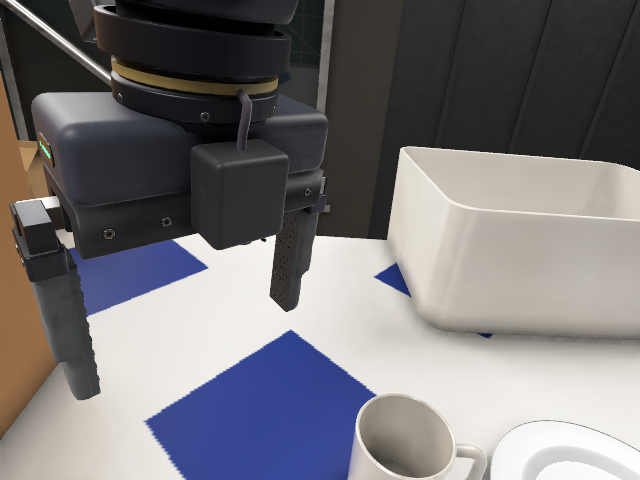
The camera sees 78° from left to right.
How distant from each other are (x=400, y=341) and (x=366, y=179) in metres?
1.737

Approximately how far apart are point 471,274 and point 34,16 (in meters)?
2.195

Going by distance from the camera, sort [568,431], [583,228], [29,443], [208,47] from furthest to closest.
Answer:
[583,228] → [568,431] → [29,443] → [208,47]

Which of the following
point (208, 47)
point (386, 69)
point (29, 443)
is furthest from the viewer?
point (386, 69)

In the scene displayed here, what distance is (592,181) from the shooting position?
35.15 inches

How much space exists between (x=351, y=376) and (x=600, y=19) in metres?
2.303

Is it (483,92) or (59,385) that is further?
(483,92)

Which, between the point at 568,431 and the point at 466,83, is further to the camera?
the point at 466,83

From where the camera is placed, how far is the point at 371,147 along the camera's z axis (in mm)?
2176

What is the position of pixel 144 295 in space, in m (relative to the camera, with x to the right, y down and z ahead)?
(-0.283, 0.090, 0.643)

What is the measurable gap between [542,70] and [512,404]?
2064 millimetres

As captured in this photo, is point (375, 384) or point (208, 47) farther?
point (375, 384)

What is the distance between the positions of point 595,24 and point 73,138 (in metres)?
2.527

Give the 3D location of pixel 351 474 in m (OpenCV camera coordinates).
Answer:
(0.028, 0.210, 0.357)

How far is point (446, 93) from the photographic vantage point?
2.044 meters

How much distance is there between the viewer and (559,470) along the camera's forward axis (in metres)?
0.423

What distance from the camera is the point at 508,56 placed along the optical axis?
1.994 m

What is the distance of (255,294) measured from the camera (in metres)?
0.673

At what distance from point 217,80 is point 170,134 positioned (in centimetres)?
2.5

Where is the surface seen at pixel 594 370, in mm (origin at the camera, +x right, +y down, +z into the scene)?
(397, 189, 576)

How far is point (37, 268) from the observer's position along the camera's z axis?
0.142 meters

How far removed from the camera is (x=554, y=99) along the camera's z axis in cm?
209.5

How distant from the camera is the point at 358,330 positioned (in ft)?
2.005
